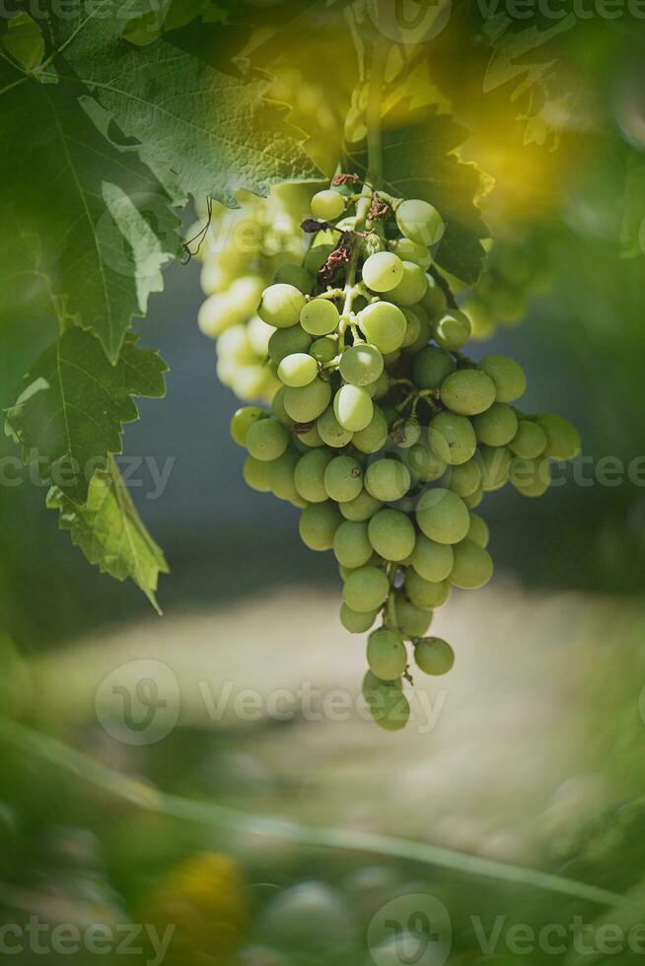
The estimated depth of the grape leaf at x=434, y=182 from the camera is 45 centimeters.
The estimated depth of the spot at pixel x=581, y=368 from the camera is 66 centimeters.
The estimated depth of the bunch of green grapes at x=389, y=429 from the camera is 42 centimeters.
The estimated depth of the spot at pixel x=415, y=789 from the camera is 63 centimeters.
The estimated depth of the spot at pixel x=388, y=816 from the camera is 62 centimeters.
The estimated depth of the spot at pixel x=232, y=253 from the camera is 54 centimeters.
